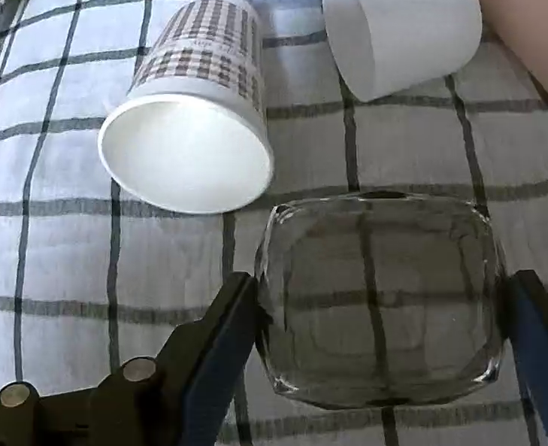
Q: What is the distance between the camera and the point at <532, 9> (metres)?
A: 0.185 metres from the camera.
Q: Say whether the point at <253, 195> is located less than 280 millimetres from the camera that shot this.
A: Yep.
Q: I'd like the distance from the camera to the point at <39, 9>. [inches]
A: It's about 12.0 inches away.
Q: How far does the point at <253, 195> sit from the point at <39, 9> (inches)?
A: Around 10.1 inches, point to point.
